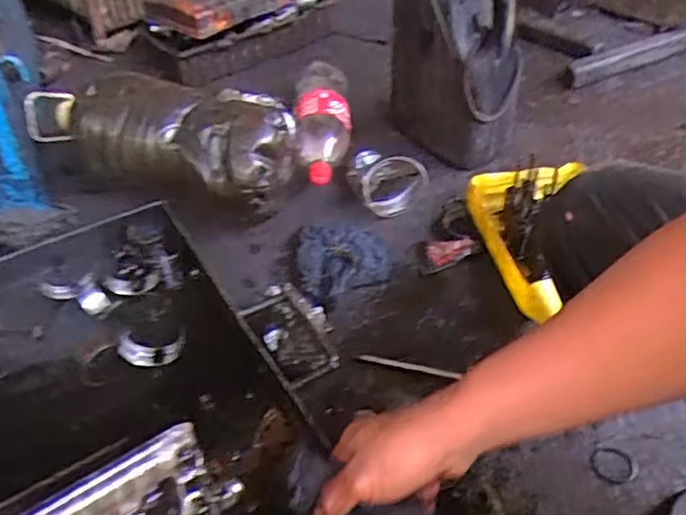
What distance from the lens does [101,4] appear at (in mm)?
1205

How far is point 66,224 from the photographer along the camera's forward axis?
2.988ft

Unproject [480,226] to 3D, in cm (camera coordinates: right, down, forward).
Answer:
(18.9, -4.2, 86.7)

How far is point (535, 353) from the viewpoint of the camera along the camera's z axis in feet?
1.228

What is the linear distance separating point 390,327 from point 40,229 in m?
0.516

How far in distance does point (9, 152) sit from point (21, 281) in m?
0.171

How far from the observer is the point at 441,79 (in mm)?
1062

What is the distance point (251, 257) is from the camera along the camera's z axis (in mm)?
877

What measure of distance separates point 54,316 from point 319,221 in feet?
1.214

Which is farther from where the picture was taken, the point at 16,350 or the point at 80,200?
the point at 80,200

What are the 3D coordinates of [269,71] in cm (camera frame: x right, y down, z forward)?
(-14.4, -36.7, 124.8)

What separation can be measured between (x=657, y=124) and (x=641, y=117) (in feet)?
0.096

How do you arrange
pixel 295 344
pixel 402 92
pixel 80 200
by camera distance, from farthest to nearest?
pixel 402 92 > pixel 80 200 > pixel 295 344

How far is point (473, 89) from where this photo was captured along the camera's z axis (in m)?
0.933

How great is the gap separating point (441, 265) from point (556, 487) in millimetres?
325

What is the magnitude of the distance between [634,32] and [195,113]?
97.4 cm

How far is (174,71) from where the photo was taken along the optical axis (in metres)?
1.177

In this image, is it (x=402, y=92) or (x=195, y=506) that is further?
(x=402, y=92)

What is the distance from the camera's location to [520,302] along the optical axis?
779mm

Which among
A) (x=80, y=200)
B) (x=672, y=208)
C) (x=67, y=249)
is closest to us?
(x=672, y=208)

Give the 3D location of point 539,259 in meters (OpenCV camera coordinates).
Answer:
(0.247, 0.002, 0.798)

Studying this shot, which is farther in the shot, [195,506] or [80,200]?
[80,200]

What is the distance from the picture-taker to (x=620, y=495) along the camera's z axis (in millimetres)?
625
